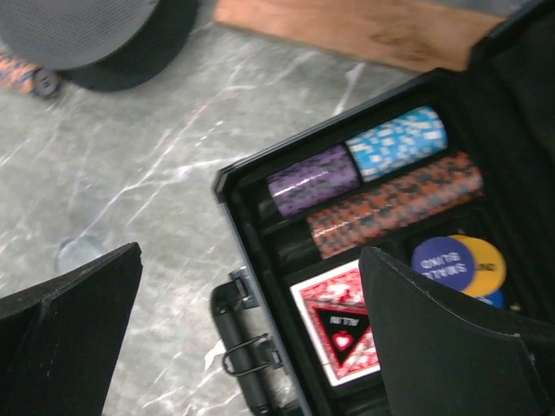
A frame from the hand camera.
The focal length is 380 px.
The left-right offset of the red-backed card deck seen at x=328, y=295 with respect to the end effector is 6 centimeters to the right.
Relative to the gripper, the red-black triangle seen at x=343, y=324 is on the right.
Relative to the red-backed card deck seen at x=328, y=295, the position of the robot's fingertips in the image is higher.
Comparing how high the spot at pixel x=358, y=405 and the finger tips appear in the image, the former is lower.
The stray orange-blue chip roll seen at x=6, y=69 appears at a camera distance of 38 centimeters.
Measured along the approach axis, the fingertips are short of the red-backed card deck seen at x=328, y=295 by 7 centimeters.
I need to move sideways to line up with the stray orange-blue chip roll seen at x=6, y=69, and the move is 26 centimeters to the left.
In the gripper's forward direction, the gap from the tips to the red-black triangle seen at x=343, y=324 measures 4 centimeters.
